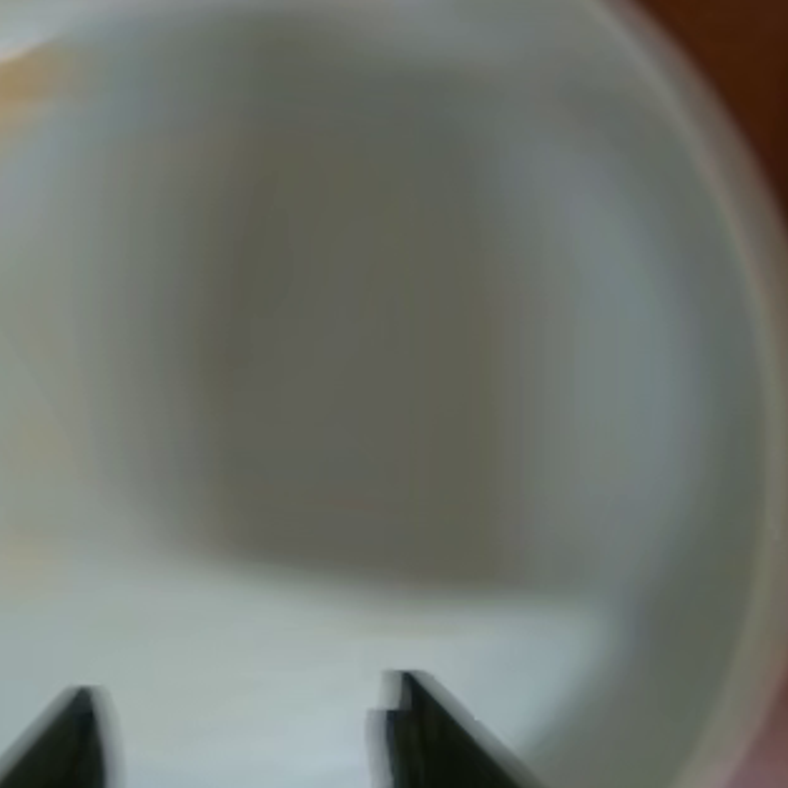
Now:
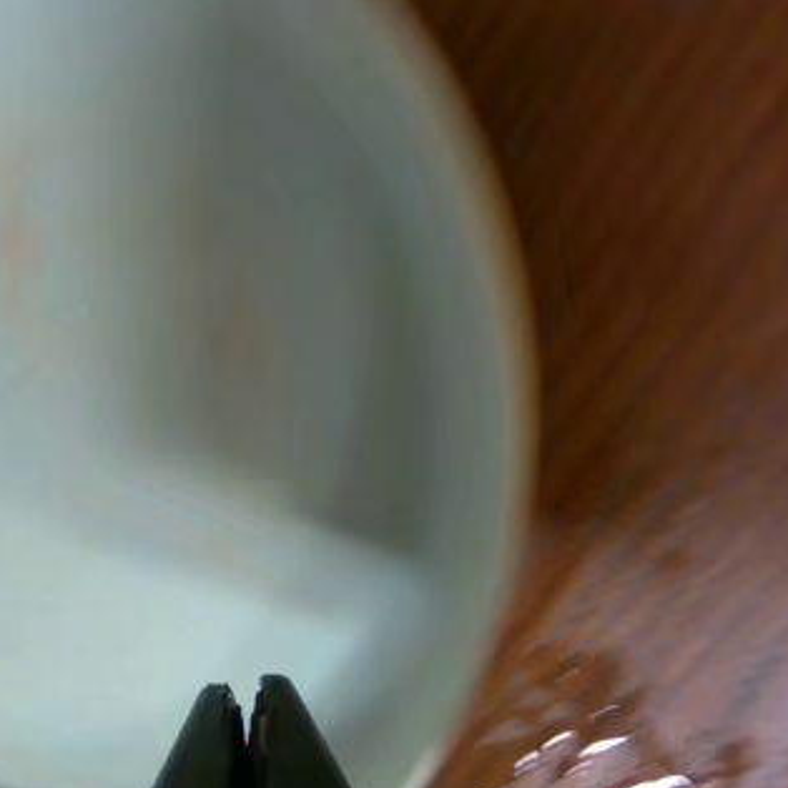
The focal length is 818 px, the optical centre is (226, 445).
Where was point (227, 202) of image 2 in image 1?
[329, 328]
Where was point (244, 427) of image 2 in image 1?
[300, 542]
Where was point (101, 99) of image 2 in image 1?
[223, 202]
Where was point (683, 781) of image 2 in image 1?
out of view
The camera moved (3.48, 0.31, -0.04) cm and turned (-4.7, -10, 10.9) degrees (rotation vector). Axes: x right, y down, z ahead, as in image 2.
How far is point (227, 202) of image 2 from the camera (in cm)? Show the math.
Match in image 1: (329, 328)
Lens distortion: small
With the camera's turn undone = (329, 328) rotated by (4.7, 10, -10.9) degrees = (449, 221)
Shift in x = 449 − 227 = 222 px
Pixels from centre = 449 − 226 = 223 px
Depth = (focal length × move right − pixels from centre × move ahead) ÷ shift = (818 × 3.48 − 223 × (-0.04)) ÷ 222 = (2846.64 − (-8.92)) ÷ 222 = 2855.56 ÷ 222 = 12.9 cm
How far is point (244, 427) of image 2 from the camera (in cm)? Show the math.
Match in image 1: (300, 542)
Lens distortion: small
With the camera's turn undone = (300, 542) rotated by (4.7, 10, -10.9) degrees = (457, 447)
Shift in x = 457 − 244 = 213 px
Pixels from centre = 457 − 226 = 231 px
Depth = (focal length × move right − pixels from centre × move ahead) ÷ shift = (818 × 3.48 − 231 × (-0.04)) ÷ 213 = (2846.64 − (-9.24)) ÷ 213 = 2855.88 ÷ 213 = 13.4 cm
